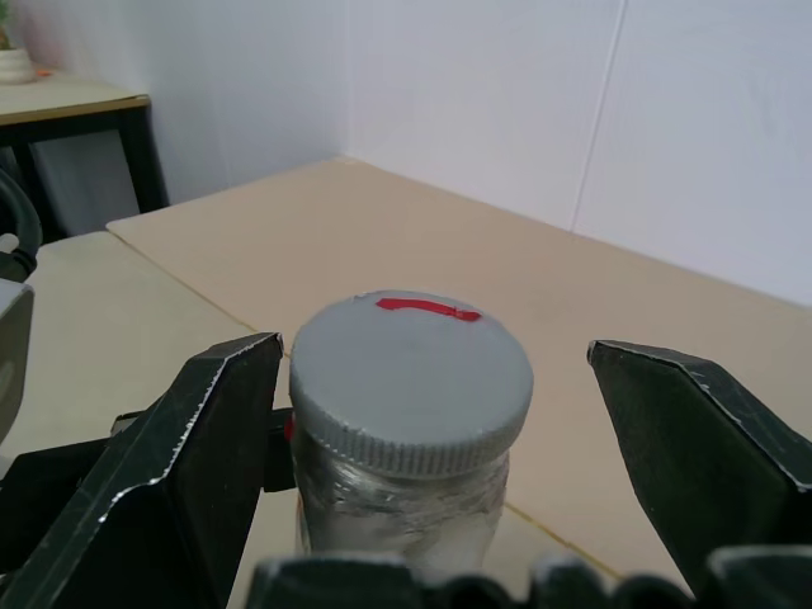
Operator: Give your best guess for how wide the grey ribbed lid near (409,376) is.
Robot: The width across the grey ribbed lid near (409,376) works out to 4.2 centimeters.
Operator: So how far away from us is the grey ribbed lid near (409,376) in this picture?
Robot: From where the picture was taken, the grey ribbed lid near (409,376) is about 8.3 centimeters away.
